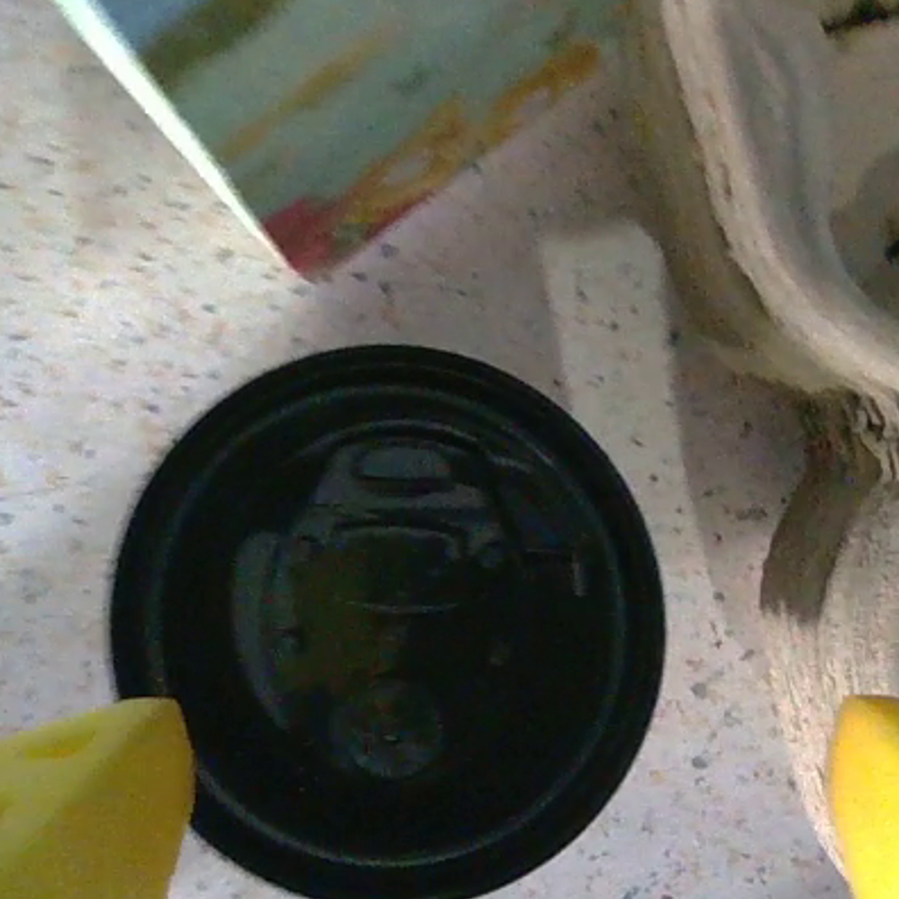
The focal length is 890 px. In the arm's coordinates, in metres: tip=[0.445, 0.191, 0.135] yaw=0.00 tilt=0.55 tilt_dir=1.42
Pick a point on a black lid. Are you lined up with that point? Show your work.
Black lid: at (387, 591)
Going straight down, the gripper lands at: (471, 636)
Offset right in the image ~ -0.015 m
Offset up in the image ~ 0.008 m
Image right, in the arm's axes = (cos(yaw), sin(yaw)) = (cos(0.00), sin(0.00)) = (1.000, 0.000)
Image up, in the arm's axes = (-sin(yaw), cos(yaw)) = (0.000, 1.000)
Move = offset right * image right + offset up * image up = -0.015 * (1.000, 0.000) + 0.008 * (0.000, 1.000) = (-0.015, 0.008) m
Goal = tip + move = (0.445, 0.191) + (-0.015, 0.008) = (0.430, 0.199) m
Distance to move = sqrt((-0.015)**2 + 0.008**2) = 0.017 m
Lined up (within 0.02 m)? 0.017 < 0.02, so yes
